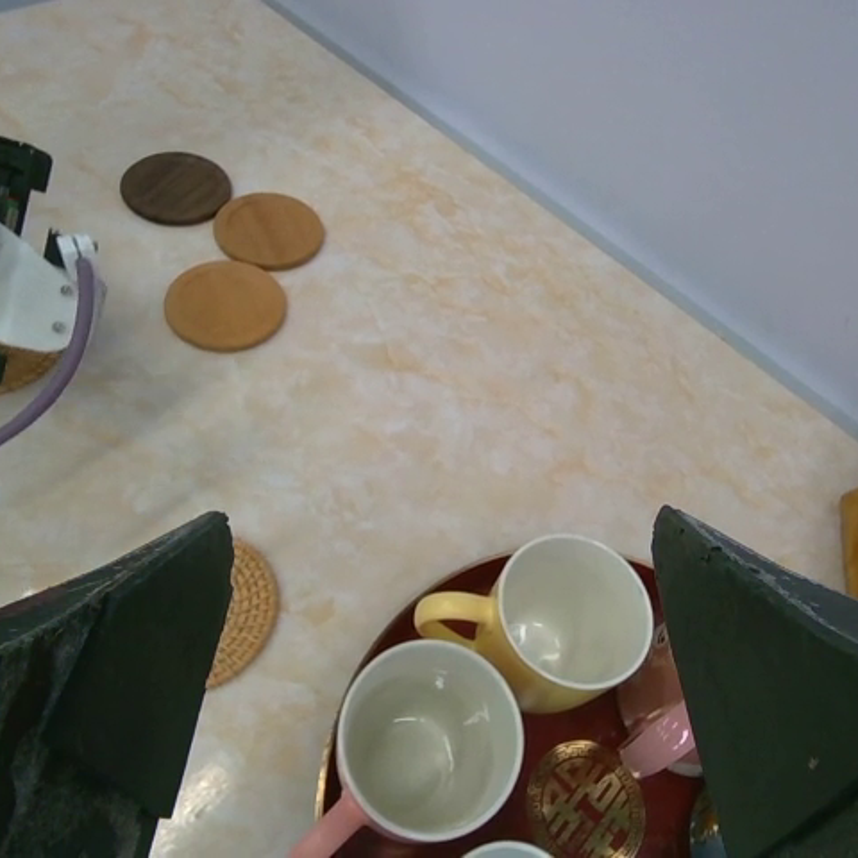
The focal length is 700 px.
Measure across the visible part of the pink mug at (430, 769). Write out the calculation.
Actual size ≈ 7.7 cm
Opposite edges: (336, 737), (509, 797)
Size in the image = √((509 - 336)² + (797 - 737)²) = 183 px
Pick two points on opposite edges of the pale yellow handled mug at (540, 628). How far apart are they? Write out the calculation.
Actual size ≈ 7.8 cm
Opposite edges: (506, 562), (580, 705)
Size in the image = √((580 - 506)² + (705 - 562)²) = 161 px
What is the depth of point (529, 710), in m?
0.377
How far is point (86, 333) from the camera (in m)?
0.374
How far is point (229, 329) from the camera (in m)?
0.528
